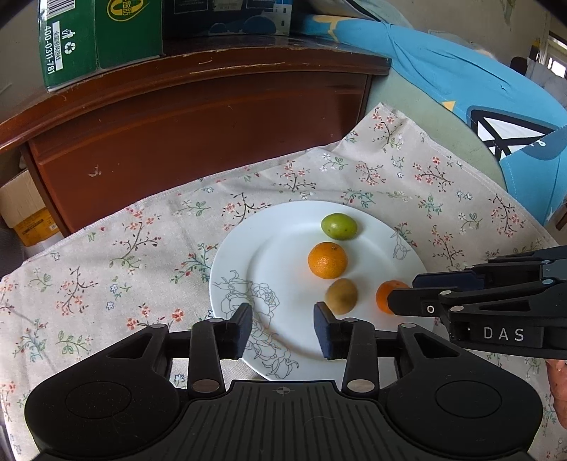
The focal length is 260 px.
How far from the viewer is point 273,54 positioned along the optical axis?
219 millimetres

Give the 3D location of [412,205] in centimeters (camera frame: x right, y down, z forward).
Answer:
(17.3, -5.3, 32.5)

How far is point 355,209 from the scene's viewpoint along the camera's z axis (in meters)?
0.294

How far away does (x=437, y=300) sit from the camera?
0.136 meters

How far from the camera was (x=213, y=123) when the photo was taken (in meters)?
0.262

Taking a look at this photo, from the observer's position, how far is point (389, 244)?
26.7 cm

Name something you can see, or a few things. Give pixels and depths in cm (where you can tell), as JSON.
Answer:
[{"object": "blue cushion", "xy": [478, 93], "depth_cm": 21.5}, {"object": "dark wooden cabinet", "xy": [198, 127], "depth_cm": 25.5}, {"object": "white plate", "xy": [283, 277], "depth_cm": 23.6}, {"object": "floral cloth", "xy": [106, 268], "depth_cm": 22.3}, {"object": "cardboard box", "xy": [24, 208]}, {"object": "green fruit", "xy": [338, 225], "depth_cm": 25.7}]

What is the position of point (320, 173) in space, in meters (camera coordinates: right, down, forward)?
(0.049, -0.098, 0.352)

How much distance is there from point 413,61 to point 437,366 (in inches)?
14.87

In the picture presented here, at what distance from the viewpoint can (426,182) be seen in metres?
0.330

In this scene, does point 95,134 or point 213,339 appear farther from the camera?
point 95,134

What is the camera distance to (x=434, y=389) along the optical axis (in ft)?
0.177

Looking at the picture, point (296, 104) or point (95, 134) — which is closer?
point (95, 134)

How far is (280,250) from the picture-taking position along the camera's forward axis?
255 mm

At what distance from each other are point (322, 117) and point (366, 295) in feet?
0.820

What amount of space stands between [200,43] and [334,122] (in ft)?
0.726

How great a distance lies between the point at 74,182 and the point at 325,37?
461 millimetres

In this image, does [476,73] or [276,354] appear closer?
[276,354]
